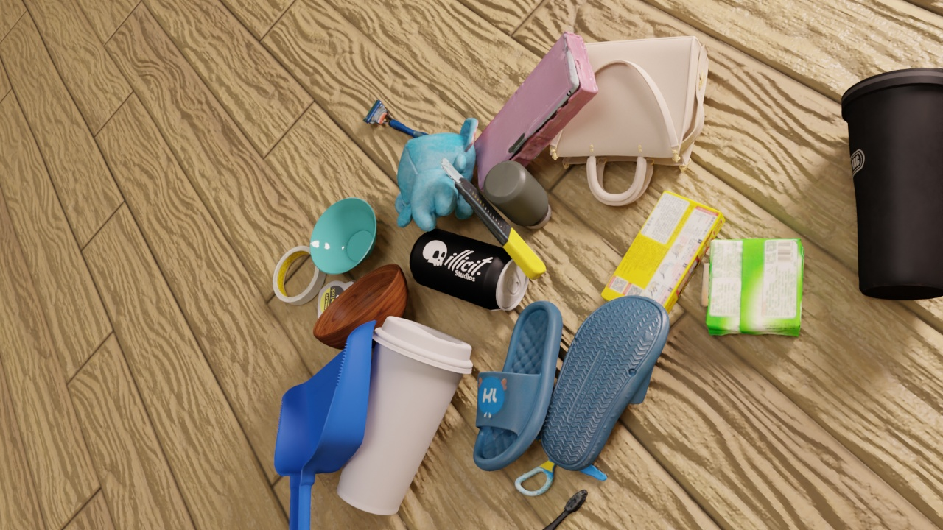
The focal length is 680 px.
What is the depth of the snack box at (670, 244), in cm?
78.9
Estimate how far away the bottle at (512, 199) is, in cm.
86.0
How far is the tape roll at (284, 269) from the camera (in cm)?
106.4
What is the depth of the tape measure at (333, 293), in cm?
101.0
